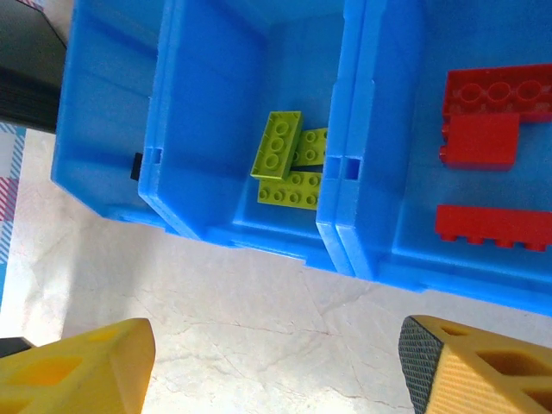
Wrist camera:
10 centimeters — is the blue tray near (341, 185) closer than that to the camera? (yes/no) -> No
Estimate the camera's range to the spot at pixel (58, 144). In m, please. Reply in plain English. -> The distance between the lens and the spot at pixel (58, 144) is 0.334 meters.
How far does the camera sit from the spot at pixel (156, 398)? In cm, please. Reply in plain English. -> Seen from the camera, the spot at pixel (156, 398) lies at a depth of 40.2 centimeters.
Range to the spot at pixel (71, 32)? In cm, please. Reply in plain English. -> The camera is separated from the spot at pixel (71, 32) by 33.9 centimeters.
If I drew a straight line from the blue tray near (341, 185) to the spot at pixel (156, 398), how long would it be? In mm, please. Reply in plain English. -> A straight line from the blue tray near (341, 185) to the spot at pixel (156, 398) would be 370 millimeters long.
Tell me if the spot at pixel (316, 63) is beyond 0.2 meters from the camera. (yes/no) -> Yes
